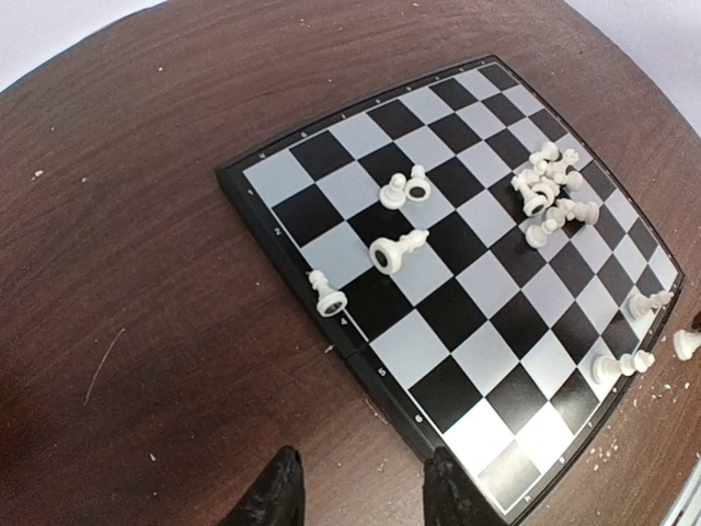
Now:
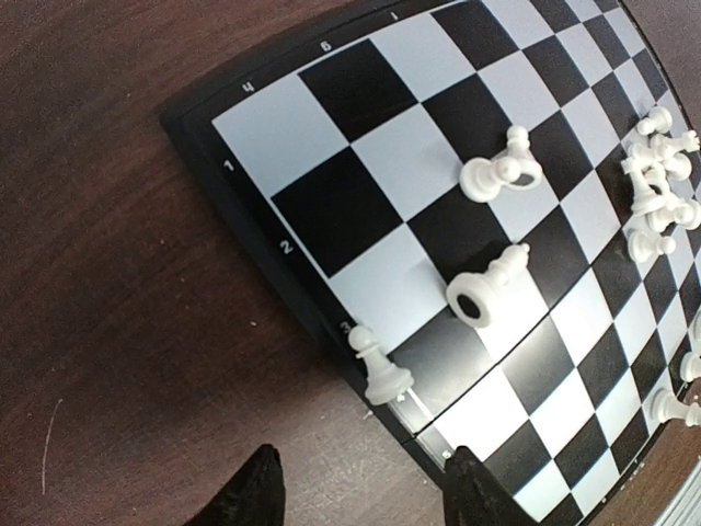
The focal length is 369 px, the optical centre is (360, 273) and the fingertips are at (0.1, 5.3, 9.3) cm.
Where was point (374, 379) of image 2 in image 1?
[321, 296]
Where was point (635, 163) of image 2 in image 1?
[521, 180]
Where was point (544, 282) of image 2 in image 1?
[448, 257]
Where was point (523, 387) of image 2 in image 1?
[439, 327]
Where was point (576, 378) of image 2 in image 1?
[490, 328]
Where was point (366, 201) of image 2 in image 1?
[323, 210]
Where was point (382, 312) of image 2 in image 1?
[332, 267]
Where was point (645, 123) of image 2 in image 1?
[535, 155]
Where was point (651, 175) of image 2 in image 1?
[538, 187]
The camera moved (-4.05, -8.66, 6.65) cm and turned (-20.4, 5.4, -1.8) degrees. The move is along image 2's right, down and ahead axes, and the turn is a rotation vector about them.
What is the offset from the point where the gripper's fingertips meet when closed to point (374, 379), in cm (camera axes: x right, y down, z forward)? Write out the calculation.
In image 1: (321, 296)
Lens distortion: small
Without the rotation = (321, 296) rotated by (20.4, -5.4, 1.8) degrees = (284, 159)
Parallax in y = 159 - 379 = -220 px
Pixels from centre = 159 - 273 = -114 px
Depth = (focal length · move down - pixels from centre · move ahead) / parallax = (369 · (-8.66) - (-114) · 6.65) / (-220) = (-3195.54 - (-758.1)) / (-220) = -2437.44 / (-220) = 11.1 cm
Right of the camera = (x - centre x) · depth / focal length = (374 - 360) · 11.1 / 369 = 0.4 cm
Down from the camera = (y - centre y) · depth / focal length = (379 - 273) · 11.1 / 369 = 3.2 cm
Offset = (right, down, depth) - fingertips = (0.4, 3.2, 11.1) - (0.1, 5.3, 9.3) = (0.3, -2.1, 1.8) cm
Is that point where the fingertips would close? no
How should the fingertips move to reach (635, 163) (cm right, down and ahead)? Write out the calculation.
In image 1: (521, 180)
Lens distortion: too large to triangulate
Depth ≈ 13.8 cm
Right of the camera ≈ 13.2 cm
Down from the camera ≈ -5.3 cm
Offset = (right, down, depth) - fingertips = (13.2, -5.3, 13.8) - (0.1, 5.3, 9.3) = (13.1, -10.6, 4.5) cm
Is that point where the fingertips would close? no
